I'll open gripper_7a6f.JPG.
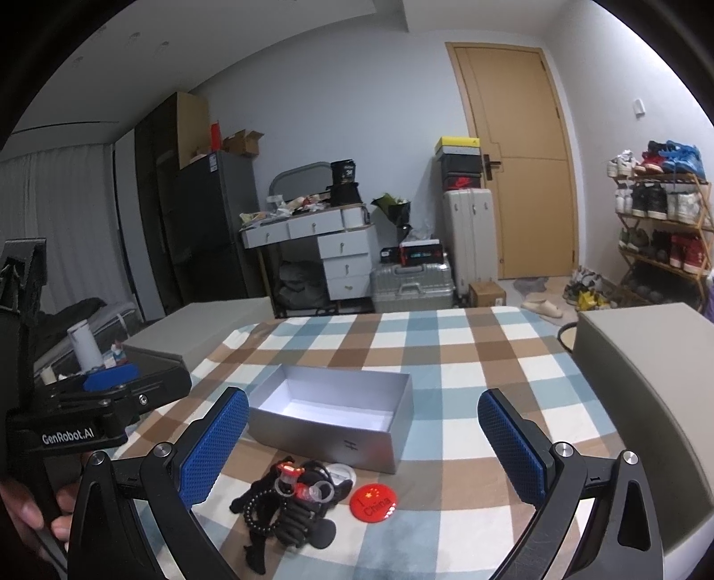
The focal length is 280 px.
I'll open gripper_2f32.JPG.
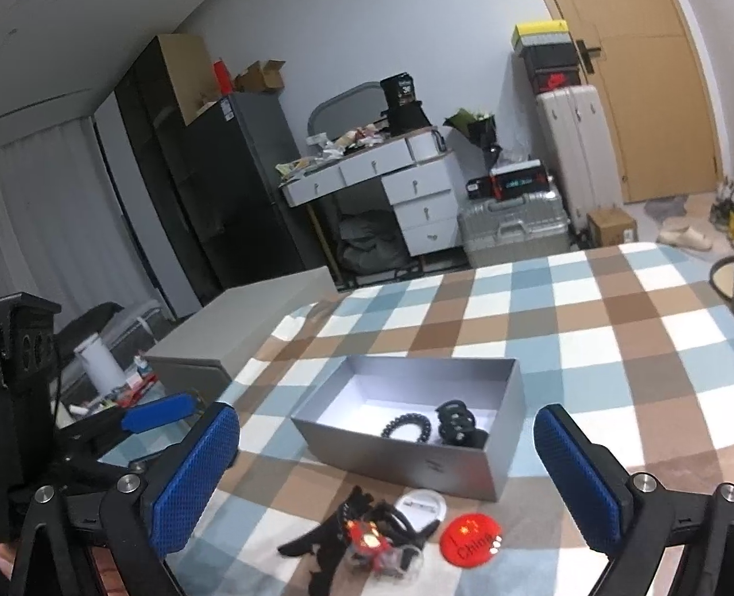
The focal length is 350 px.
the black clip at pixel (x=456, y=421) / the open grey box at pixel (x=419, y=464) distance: 0.04 m
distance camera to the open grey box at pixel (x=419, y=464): 0.23 m
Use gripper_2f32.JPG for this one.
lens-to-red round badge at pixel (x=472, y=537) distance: 0.19 m
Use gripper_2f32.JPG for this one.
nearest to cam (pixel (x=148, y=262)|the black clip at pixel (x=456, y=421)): the black clip at pixel (x=456, y=421)
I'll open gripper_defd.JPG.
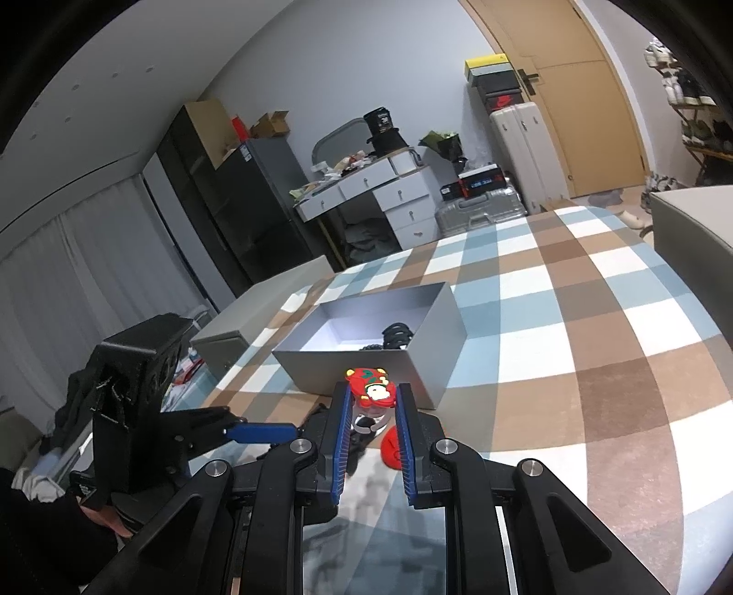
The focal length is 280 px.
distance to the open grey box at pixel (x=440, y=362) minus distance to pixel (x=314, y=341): -0.12 m
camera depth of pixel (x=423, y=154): 1.77 m
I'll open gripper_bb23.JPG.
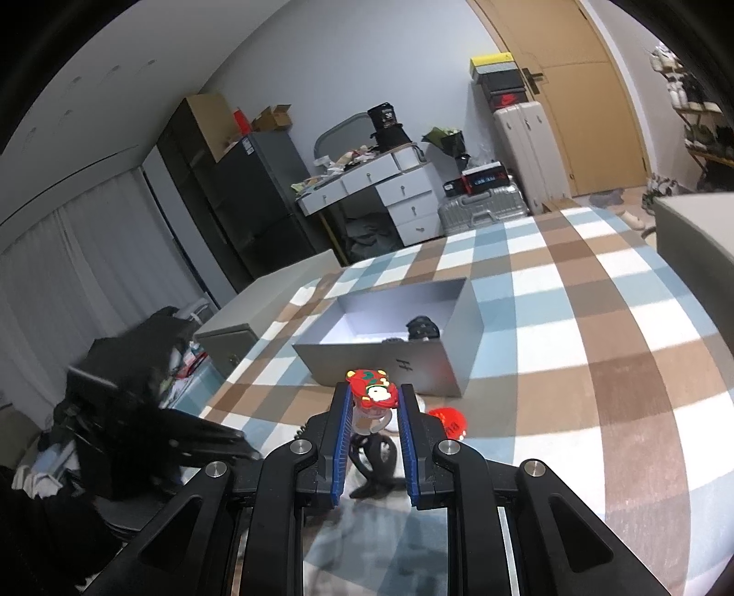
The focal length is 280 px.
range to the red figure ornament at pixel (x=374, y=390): 0.12 m
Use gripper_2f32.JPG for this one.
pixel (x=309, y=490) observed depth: 0.29 m
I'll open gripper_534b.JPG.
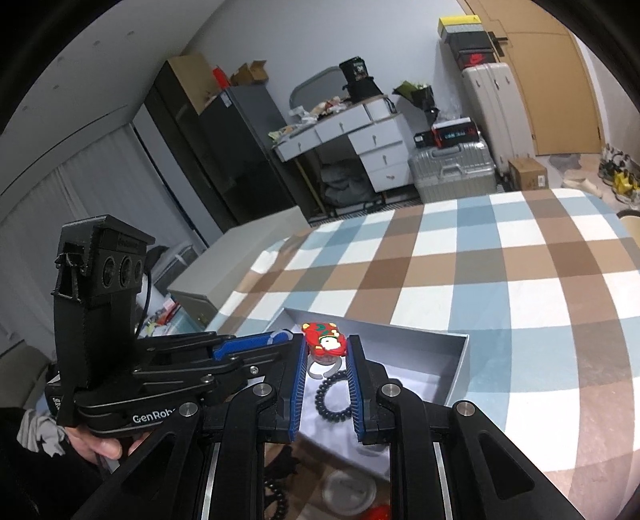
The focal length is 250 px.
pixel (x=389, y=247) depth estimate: 0.37 m
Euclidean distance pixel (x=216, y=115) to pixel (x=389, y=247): 2.12 m
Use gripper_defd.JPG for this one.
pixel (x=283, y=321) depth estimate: 0.59 m
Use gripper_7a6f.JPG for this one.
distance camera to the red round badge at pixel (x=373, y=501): 0.21 m
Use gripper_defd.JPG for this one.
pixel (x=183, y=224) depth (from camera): 2.46 m
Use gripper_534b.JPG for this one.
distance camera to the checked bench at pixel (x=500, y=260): 0.24 m
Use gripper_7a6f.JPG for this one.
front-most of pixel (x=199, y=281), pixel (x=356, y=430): pixel (x=356, y=430)
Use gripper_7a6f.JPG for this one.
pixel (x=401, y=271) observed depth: 1.52 m
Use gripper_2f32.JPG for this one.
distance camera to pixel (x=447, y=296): 0.55 m
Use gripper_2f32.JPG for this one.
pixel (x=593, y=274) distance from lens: 0.43 m
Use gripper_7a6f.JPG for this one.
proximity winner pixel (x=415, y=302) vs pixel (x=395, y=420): pixel (x=395, y=420)
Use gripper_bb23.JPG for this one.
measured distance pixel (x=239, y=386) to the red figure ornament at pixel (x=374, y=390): 0.39 m
